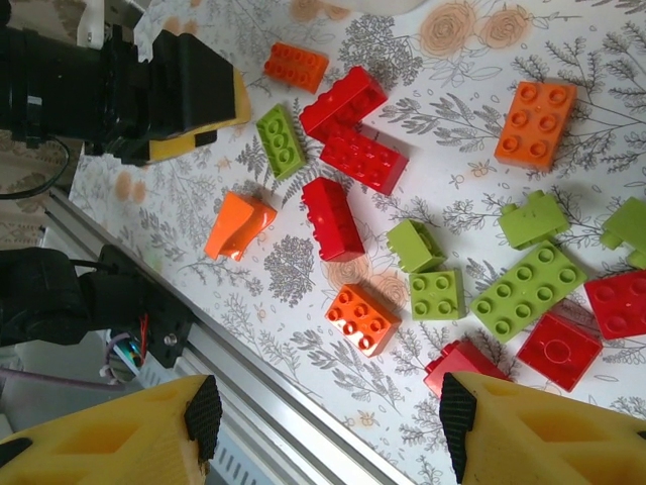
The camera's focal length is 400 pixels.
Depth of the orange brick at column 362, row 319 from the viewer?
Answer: 287 mm
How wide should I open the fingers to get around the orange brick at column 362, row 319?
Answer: 48 mm
